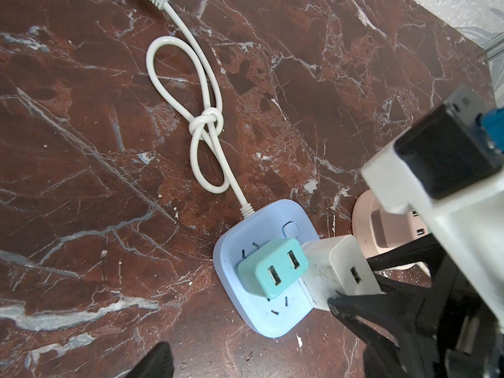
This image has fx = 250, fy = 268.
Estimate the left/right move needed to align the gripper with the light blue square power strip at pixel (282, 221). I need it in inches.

0.6 right

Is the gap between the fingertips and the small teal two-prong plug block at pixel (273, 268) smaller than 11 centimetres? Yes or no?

Yes

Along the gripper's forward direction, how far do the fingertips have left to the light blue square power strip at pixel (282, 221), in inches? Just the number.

5.6

